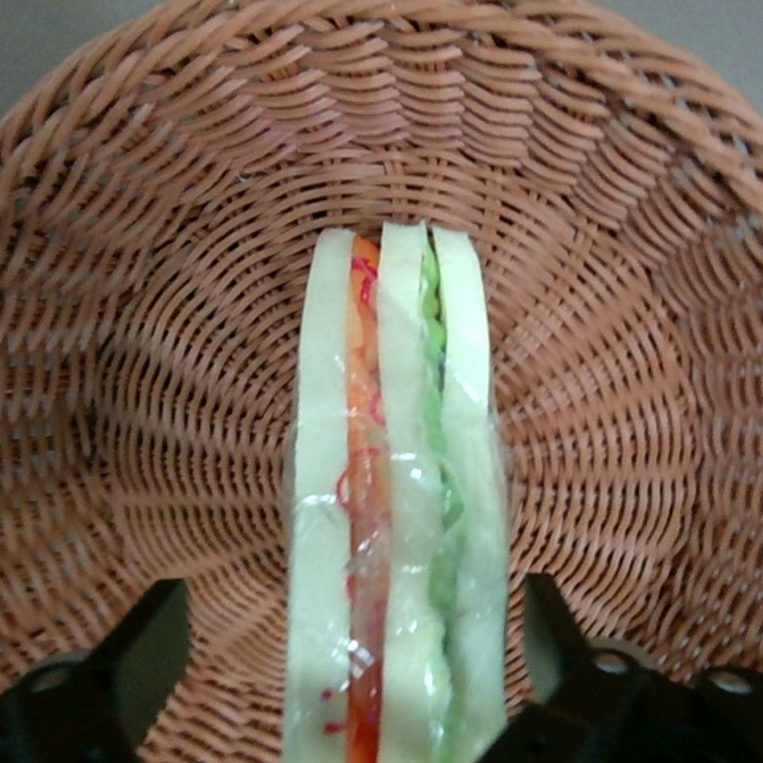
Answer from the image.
[request] Which ways, and how much each, should the gripper shift so its fingertips land on the sandwich at (396, 523)? Report lengths in mm. Reply in plain English.
[reply] Move the gripper 3 millimetres to the right, 28 millimetres up and 26 millimetres back.
[request] From the wrist camera's point of view, how high or low is the round reddish-brown basket at (700, 429) relative to the gripper's aim? Report lengths in mm. Reply in plain English.
[reply] Go 30 millimetres up.
[request] Distance of the round reddish-brown basket at (700, 429) from the lens? Report lengths in mm. Reply in plain English.
[reply] Around 212 millimetres.
